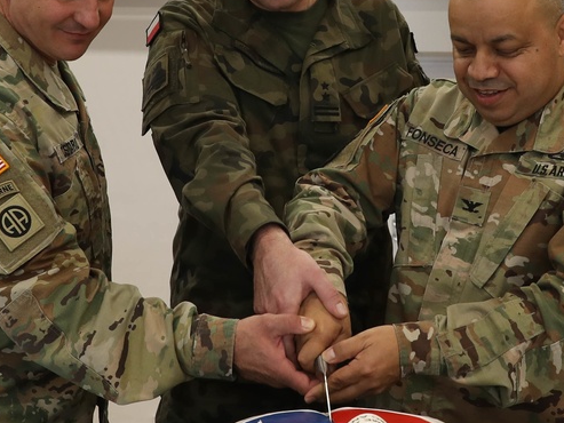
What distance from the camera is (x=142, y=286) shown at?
15.3ft

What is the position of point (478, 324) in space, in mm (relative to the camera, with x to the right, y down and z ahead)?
(325, 186, 1634)

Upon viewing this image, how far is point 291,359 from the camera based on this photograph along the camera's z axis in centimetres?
172

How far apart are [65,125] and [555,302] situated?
0.94m

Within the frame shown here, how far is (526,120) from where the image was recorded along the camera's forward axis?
184 cm

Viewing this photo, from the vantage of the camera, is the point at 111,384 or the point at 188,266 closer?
the point at 111,384

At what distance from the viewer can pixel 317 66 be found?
2135 millimetres

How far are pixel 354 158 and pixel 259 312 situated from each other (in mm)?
392

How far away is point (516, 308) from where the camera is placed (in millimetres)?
1644

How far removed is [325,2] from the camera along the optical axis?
2.22m

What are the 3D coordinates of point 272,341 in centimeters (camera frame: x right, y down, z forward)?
(-2, 22, 167)

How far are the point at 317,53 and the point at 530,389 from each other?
0.86m

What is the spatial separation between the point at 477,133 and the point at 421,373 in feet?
1.62

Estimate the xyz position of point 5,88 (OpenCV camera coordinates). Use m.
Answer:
(-0.48, -0.22, 1.75)

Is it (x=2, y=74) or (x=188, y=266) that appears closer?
(x=2, y=74)

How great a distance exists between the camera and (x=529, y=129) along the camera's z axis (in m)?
1.82

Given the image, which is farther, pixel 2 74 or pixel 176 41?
pixel 176 41

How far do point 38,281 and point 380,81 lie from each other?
95cm

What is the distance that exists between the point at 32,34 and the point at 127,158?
2772mm

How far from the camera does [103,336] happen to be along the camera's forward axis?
1604mm

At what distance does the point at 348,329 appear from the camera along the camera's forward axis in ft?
5.79
